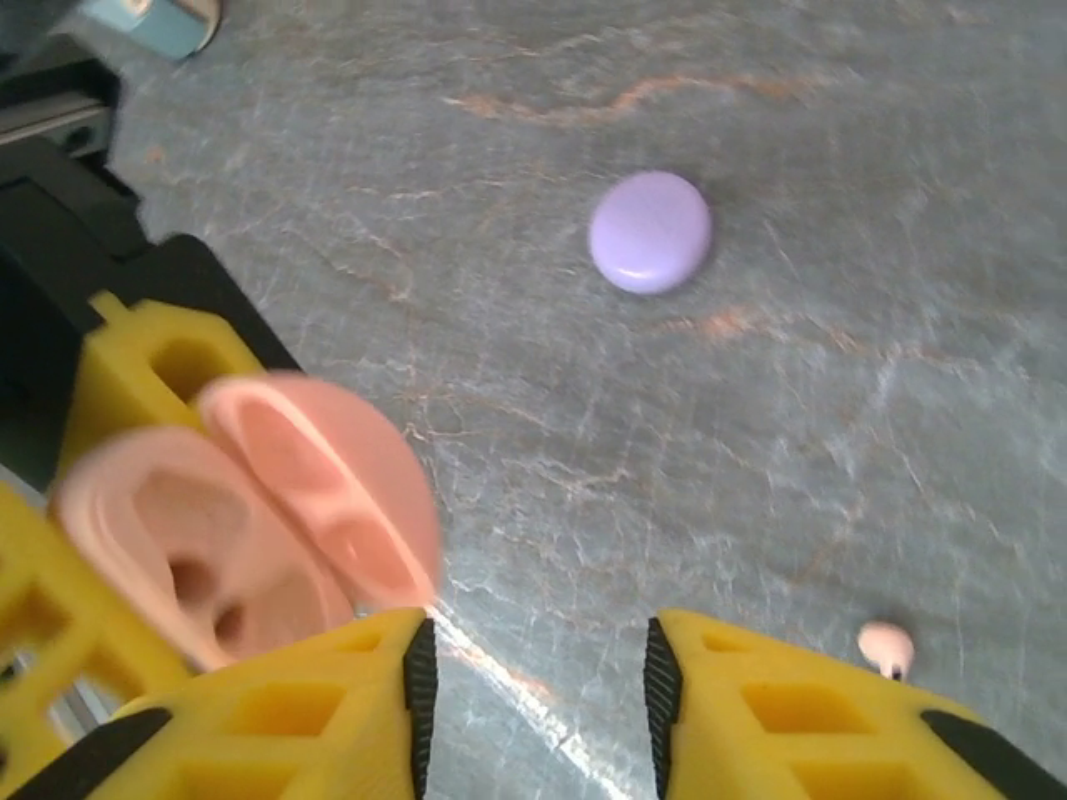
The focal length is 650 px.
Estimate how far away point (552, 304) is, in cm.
29.1
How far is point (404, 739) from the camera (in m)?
0.075
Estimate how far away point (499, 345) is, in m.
0.299
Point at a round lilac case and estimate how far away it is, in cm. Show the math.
Position in the image: (651, 232)
Edges: (606, 277), (696, 188)
Size in pixels = √((696 - 606)² + (277 - 188)²) = 127 px
Actual size ≈ 4.9 cm
Depth = focal length × actual size / size in pixels = 650 × 4.9 / 127 = 25.1 cm
